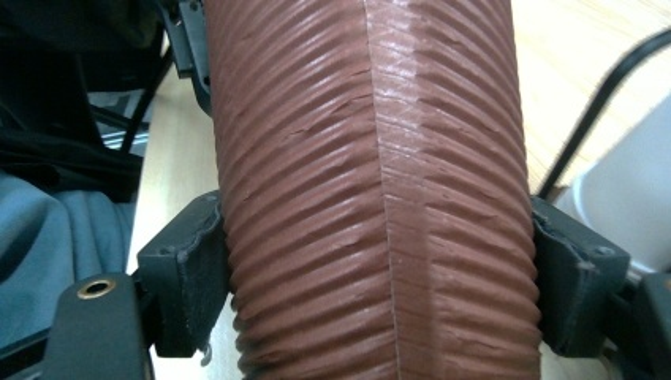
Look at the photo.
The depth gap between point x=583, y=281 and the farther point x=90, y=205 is 0.219 m.
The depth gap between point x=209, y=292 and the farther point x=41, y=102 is 0.261 m.
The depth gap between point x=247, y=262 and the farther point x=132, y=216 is 0.235 m.
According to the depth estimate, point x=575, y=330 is 0.067 m from the camera.
